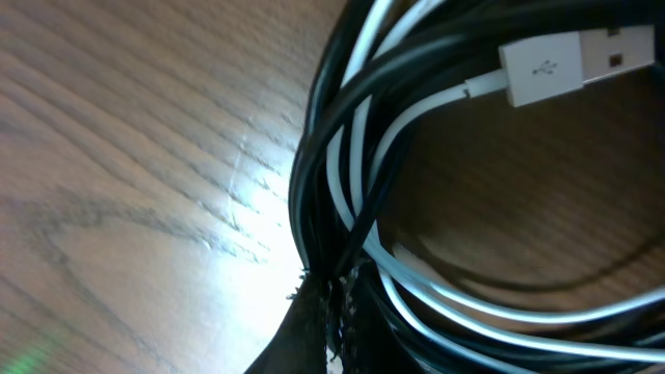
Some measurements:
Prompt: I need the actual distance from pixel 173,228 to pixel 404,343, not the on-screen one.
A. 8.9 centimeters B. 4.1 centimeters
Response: A

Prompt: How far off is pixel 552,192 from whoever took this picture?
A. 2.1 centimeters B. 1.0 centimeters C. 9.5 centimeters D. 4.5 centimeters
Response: C

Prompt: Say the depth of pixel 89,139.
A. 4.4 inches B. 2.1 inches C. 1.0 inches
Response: A

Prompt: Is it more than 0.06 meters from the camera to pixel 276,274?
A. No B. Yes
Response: B

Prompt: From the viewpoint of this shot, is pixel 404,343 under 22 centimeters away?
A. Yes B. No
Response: A

